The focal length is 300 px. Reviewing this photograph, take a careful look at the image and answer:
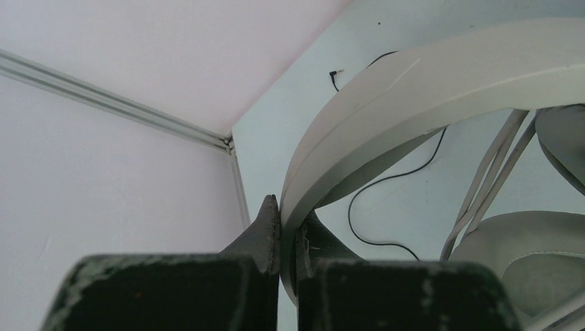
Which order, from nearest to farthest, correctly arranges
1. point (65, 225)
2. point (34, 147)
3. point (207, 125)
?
1. point (65, 225)
2. point (34, 147)
3. point (207, 125)

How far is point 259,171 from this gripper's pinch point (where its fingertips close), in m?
0.523

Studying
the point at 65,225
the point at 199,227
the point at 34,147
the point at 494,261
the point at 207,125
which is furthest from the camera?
the point at 207,125

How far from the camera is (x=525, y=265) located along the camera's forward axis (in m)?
0.151

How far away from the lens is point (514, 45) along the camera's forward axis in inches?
2.97

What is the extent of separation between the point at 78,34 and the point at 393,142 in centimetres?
64.5

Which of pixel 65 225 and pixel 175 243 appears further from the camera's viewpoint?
pixel 175 243

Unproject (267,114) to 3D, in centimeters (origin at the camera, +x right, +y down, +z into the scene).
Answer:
(-6.4, -12.3, 70.1)

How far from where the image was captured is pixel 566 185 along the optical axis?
0.309 metres

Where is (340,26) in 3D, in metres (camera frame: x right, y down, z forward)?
(0.094, -0.288, 0.608)

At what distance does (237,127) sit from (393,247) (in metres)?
0.507

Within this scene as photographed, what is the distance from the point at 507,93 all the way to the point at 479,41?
0.82 inches

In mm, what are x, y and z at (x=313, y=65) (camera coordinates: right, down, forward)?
(41, -216, 635)

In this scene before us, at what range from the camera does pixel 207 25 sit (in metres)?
0.572

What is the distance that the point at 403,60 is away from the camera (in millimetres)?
92

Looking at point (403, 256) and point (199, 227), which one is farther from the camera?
point (199, 227)

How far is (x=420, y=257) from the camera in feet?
1.272

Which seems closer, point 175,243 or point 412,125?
point 412,125

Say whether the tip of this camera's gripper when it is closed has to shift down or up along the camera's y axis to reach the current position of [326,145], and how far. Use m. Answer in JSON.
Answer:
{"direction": "up", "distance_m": 0.024}

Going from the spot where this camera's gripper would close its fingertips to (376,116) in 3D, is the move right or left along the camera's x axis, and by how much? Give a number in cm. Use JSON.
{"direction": "right", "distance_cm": 2.6}

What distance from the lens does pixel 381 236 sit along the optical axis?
43.2cm

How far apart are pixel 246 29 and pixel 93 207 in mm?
436

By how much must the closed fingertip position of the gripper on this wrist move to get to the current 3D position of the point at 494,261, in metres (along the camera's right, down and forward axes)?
(0.110, 0.033, 0.008)

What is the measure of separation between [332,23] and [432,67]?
0.612 m

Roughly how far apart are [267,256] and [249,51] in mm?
633

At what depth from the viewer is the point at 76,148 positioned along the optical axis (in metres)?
0.533

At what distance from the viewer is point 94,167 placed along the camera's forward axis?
53.9 cm
